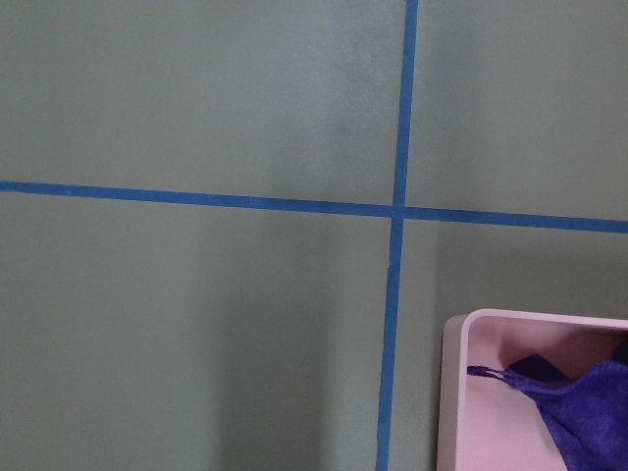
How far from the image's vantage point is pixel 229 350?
37.1 cm

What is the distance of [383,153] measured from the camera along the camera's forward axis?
379 mm

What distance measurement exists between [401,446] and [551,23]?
1.205 feet

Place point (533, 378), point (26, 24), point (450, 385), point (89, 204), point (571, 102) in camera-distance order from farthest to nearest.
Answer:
point (26, 24), point (89, 204), point (571, 102), point (533, 378), point (450, 385)

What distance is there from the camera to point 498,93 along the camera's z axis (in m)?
0.376

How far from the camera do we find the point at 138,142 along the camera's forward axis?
1.308 feet

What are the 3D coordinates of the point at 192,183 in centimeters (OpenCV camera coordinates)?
(-10.5, -4.4, 39.0)

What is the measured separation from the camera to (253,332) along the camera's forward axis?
1.218 ft

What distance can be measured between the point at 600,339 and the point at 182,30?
1.415 ft

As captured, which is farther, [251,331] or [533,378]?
[251,331]

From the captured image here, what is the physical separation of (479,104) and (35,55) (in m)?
0.401

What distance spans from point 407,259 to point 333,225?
6.7cm

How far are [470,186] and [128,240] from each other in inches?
11.46

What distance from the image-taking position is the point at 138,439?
1.211 ft

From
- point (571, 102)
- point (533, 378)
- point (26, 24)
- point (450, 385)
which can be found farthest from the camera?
point (26, 24)

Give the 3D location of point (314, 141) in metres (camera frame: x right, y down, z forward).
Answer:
(-0.001, -0.078, 0.385)

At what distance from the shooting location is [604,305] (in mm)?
350

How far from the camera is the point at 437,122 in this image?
378mm

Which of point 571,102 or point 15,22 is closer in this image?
point 571,102

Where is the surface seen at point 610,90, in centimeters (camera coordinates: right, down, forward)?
(24.1, -11.7, 36.8)

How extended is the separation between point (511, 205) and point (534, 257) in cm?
4.5

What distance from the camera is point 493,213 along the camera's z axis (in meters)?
0.365

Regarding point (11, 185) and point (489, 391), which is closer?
point (489, 391)
